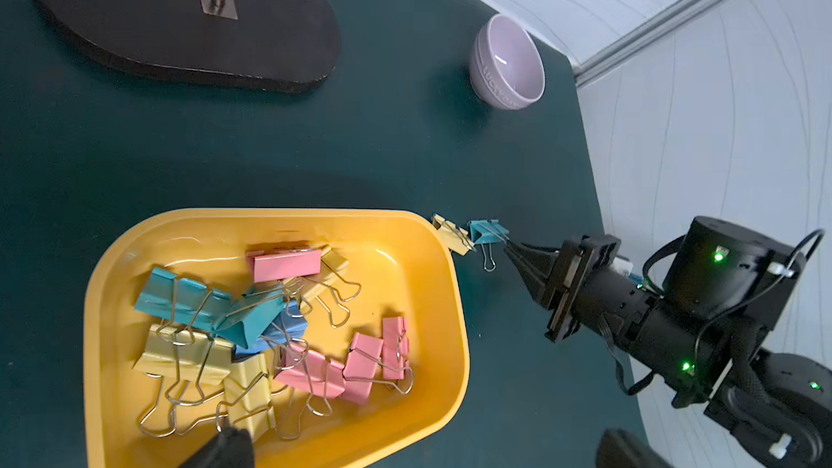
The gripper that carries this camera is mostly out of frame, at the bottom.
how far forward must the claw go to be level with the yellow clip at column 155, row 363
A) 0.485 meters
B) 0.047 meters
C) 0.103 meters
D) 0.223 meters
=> C)
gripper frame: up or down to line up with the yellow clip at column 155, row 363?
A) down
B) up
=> A)
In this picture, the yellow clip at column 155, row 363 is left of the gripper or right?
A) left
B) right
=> A)
